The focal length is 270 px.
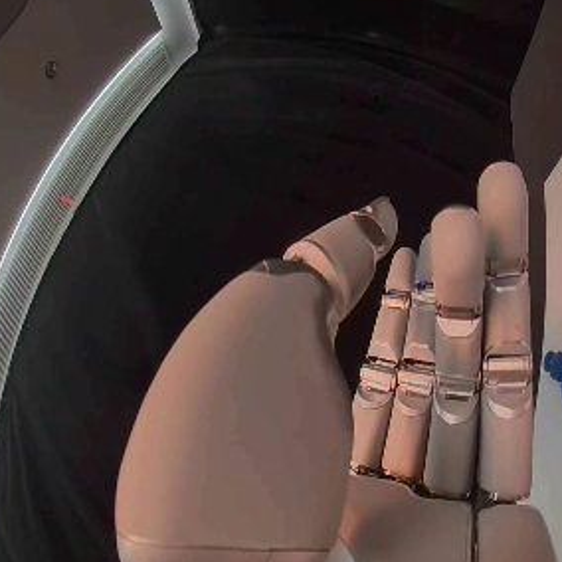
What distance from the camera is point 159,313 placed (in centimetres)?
74.0

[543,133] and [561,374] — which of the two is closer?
[561,374]

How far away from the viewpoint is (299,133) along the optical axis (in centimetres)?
84.9

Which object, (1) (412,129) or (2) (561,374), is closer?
(2) (561,374)

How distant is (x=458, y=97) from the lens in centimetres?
77.8

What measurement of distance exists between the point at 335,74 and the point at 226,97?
0.433m

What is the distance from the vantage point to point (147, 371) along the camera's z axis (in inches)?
27.15

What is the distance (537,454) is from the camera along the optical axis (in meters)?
0.153

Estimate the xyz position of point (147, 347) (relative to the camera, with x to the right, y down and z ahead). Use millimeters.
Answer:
(-379, 139, 714)

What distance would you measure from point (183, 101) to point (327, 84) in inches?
24.92

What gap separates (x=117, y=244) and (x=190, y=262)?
0.347 m

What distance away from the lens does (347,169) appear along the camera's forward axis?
753mm

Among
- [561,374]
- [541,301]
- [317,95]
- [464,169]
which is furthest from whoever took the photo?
[317,95]

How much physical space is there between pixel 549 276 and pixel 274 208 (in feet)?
2.152

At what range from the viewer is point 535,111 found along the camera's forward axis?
0.312 metres

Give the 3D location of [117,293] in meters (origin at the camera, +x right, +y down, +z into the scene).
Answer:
(-0.531, 0.021, 0.808)

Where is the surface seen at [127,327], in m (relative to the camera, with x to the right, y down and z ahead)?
(-0.465, 0.100, 0.755)

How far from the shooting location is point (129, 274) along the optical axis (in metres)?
0.822

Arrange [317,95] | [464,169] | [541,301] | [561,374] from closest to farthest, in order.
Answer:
[561,374] → [541,301] → [464,169] → [317,95]

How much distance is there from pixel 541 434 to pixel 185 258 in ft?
2.723

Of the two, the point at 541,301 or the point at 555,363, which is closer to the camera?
the point at 555,363

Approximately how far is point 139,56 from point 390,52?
3.800 ft

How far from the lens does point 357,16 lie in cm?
92.7
